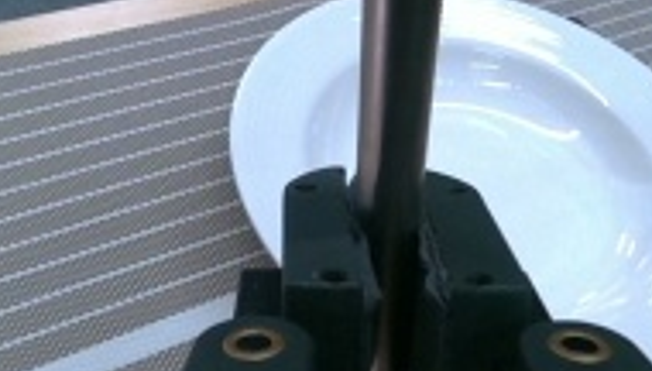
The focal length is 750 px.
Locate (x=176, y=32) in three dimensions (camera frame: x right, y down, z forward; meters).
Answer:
(-0.071, -0.072, 0.360)

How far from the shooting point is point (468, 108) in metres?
0.347

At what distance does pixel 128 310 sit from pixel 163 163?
0.071m

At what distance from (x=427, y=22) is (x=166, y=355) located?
19.5cm

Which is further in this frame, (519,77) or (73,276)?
(519,77)

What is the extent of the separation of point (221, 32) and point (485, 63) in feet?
0.414

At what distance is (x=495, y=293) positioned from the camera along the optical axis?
0.257ft

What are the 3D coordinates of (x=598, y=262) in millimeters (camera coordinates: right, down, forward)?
(111, 32, 301)

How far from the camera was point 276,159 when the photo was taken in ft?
0.904

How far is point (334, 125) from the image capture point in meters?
0.312

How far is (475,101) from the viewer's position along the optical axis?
1.143 feet

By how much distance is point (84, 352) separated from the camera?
0.247 m

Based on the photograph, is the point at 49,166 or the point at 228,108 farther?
the point at 228,108

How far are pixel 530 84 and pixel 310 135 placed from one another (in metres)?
0.116

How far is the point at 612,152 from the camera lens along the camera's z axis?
0.331 m

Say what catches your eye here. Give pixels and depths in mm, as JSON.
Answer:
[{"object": "knife", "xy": [399, 39], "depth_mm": 84}]

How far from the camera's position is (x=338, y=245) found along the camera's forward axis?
0.286 feet

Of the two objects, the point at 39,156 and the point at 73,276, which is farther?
the point at 39,156
